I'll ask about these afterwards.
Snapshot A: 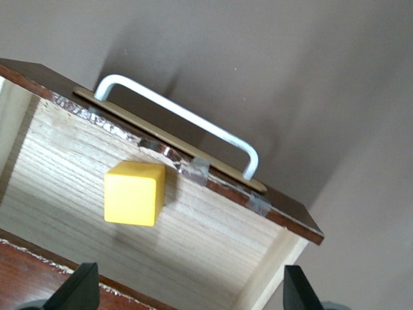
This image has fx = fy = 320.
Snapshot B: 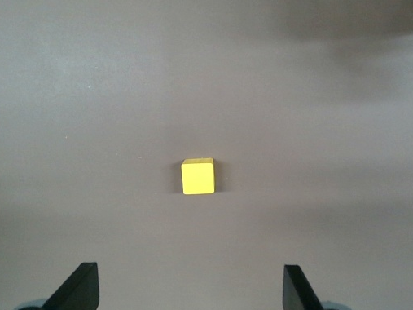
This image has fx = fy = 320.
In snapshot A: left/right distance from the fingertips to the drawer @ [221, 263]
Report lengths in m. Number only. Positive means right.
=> 0.020
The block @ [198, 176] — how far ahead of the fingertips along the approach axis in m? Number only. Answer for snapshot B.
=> 0.332
